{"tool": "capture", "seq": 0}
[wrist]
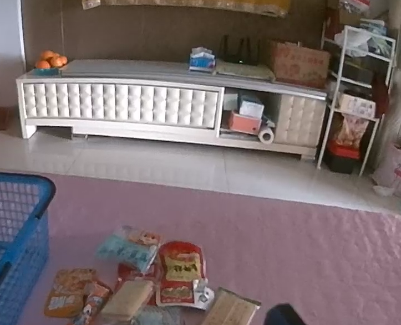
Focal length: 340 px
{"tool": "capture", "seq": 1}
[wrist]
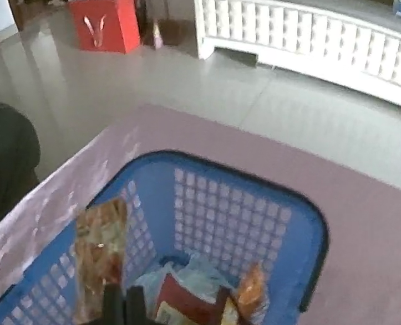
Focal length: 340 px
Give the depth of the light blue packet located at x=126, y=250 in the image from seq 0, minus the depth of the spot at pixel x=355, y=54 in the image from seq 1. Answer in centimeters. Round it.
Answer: -89 cm
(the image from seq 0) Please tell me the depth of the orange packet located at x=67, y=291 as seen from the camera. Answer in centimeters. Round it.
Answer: 41 cm
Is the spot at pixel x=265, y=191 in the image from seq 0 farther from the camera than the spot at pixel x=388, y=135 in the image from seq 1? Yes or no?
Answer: yes
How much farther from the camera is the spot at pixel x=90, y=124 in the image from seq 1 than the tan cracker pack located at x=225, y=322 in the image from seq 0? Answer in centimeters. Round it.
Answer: 96 cm
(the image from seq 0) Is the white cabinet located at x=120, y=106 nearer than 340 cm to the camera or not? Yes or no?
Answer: yes
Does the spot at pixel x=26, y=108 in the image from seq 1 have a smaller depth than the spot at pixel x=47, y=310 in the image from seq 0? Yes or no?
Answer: no
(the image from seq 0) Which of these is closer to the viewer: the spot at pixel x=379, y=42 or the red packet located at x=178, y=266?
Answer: the red packet located at x=178, y=266
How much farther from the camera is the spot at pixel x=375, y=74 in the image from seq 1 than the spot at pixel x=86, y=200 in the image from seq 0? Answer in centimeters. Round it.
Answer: 75 cm
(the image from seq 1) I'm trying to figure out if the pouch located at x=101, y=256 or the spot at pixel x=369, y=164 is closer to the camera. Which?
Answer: the pouch located at x=101, y=256
